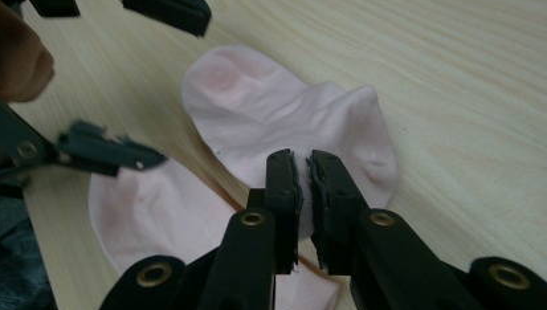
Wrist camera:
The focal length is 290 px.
Between the point at (379, 174) and the point at (370, 20), the one that lies farther from the camera is the point at (370, 20).
The camera sees the point at (453, 293) at a depth of 1.8 inches.
From the point at (453, 293) to the point at (482, 28) it is 7.4 inches.
The camera is separated from the point at (482, 28) by 6.8 inches.
